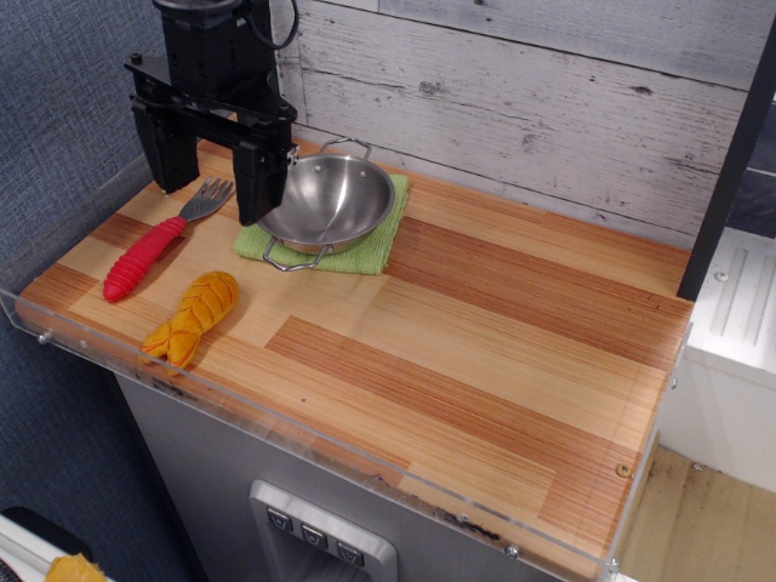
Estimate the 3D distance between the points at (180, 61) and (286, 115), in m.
0.06
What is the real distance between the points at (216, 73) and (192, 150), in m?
0.08
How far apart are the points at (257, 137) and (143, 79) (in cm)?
7.8
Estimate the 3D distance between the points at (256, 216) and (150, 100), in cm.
7.8
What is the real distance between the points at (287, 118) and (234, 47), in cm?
4.3
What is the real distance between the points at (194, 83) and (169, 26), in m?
0.03
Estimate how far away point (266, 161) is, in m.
0.35
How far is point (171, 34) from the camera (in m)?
0.33
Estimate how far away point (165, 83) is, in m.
0.35
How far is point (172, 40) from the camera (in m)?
0.33
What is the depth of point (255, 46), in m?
0.35
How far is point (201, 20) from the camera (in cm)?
31.8
